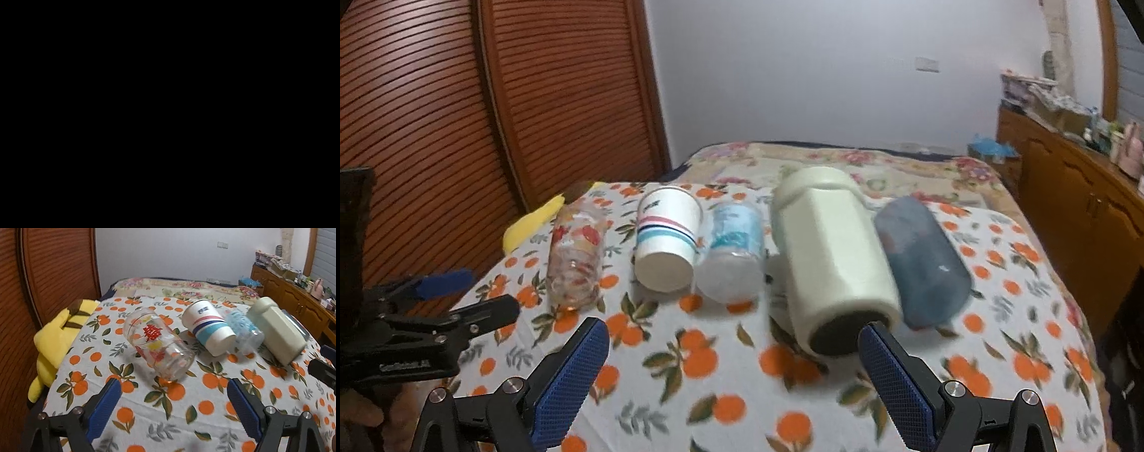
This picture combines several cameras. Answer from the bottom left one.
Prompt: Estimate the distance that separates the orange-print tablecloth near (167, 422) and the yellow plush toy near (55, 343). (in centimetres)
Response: 39.2 centimetres

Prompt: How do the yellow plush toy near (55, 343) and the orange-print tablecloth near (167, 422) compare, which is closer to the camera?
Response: The orange-print tablecloth

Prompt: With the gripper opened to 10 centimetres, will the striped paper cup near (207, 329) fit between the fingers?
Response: Yes

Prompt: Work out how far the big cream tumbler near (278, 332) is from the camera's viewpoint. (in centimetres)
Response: 22.0 centimetres

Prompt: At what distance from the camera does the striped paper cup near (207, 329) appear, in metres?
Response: 0.224 metres

